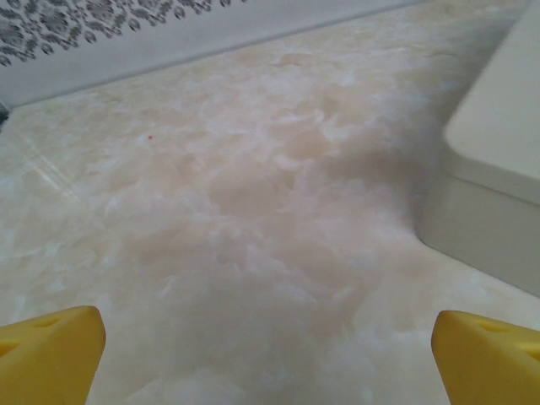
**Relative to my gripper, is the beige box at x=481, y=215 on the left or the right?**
Going by the photo, right.

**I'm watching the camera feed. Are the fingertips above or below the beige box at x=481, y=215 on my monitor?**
In the 2D image, the fingertips are below the beige box at x=481, y=215.

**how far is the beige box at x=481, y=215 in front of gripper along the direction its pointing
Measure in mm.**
Around 77 millimeters forward.

